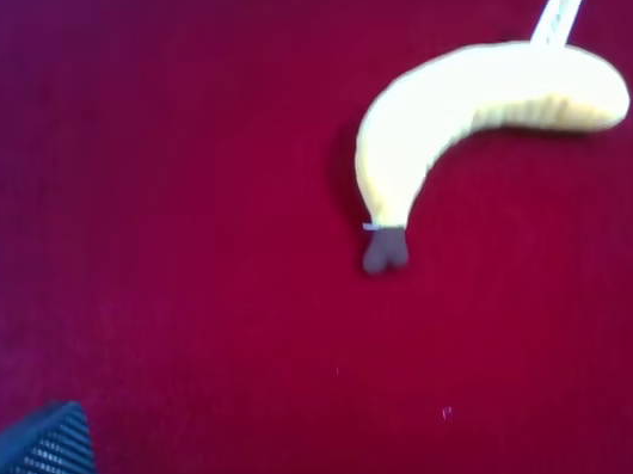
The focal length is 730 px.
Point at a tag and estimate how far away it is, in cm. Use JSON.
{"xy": [560, 12], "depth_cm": 44.4}
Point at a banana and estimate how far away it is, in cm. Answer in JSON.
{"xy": [515, 84], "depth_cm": 42.4}
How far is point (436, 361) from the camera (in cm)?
40.5
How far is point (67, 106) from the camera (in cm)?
47.2
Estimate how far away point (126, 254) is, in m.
0.436
